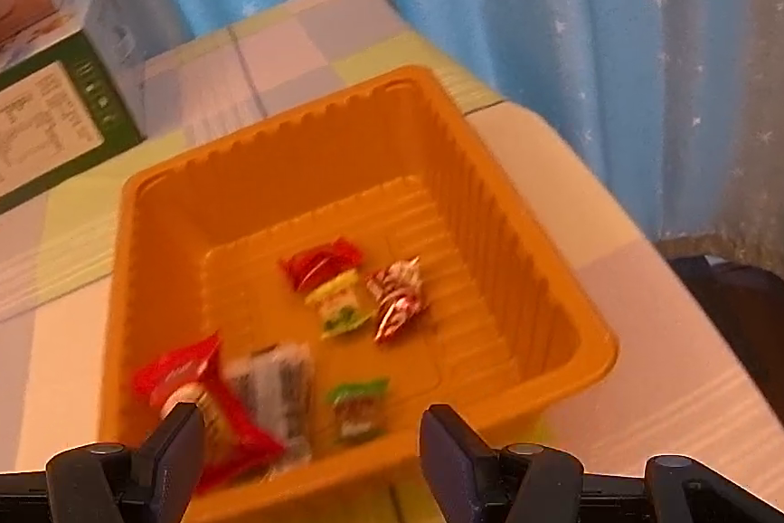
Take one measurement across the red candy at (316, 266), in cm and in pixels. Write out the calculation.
True size ≈ 4.5 cm
Opposite edges: (288, 282), (356, 246)
Size in the image = sqrt((356 - 288)^2 + (282 - 246)^2) = 77 px
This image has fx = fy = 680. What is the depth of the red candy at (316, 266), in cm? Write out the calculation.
Distance = focal length * true size / size in the image = 680 * 4.5 / 77 = 39.7 cm
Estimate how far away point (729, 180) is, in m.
1.029
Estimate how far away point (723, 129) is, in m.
0.961
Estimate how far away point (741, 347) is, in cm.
103.8
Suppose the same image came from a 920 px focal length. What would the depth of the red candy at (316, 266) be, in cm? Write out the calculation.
Distance = focal length * true size / size in the image = 920 * 4.5 / 77 = 53.8 cm
